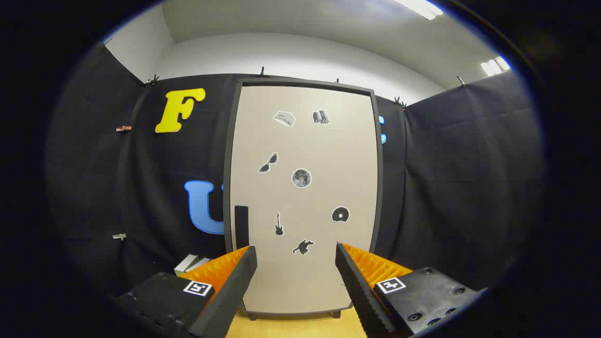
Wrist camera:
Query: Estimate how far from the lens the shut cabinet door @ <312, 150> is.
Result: 37.0 cm
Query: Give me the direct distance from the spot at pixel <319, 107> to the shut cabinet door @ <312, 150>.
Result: 12.4 cm
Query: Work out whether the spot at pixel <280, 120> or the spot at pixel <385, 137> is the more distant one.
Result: the spot at pixel <385, 137>
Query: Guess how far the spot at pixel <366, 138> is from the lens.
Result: 39.0 cm
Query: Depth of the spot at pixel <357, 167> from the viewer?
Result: 38.0 cm
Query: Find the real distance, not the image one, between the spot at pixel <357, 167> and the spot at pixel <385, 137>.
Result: 86.0 cm
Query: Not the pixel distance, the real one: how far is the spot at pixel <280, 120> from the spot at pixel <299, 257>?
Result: 35.8 cm
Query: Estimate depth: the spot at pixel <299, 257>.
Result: 34.4 cm
